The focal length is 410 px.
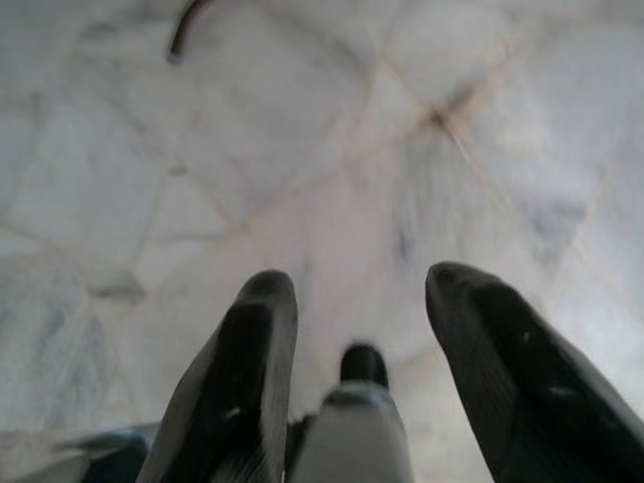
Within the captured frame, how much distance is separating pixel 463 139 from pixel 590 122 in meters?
0.188

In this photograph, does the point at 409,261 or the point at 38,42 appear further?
the point at 38,42

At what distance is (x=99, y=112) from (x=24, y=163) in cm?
20.0

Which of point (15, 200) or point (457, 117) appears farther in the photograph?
point (15, 200)

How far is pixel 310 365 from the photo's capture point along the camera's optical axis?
643 mm

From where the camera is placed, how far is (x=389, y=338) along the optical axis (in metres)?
0.626

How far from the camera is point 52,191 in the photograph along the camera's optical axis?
85.3 centimetres

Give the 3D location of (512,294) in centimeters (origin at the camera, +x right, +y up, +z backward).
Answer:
(3.8, -1.1, -8.1)

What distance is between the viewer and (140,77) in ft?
2.782

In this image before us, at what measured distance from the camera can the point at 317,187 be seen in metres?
0.692

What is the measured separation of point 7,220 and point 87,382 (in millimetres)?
410

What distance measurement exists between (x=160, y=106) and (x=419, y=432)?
771 millimetres

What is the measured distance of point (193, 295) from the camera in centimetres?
71.1

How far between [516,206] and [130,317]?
0.686 m

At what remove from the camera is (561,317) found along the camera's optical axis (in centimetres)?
58.4

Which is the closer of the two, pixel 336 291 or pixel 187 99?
pixel 336 291

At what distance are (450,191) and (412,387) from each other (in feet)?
1.010

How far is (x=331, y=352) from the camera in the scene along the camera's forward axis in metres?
0.640

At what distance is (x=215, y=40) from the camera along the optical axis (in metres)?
0.841

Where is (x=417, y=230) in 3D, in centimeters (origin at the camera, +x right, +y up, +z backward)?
(15.2, 1.5, -64.4)

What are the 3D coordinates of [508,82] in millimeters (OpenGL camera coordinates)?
(304, 257, -654)
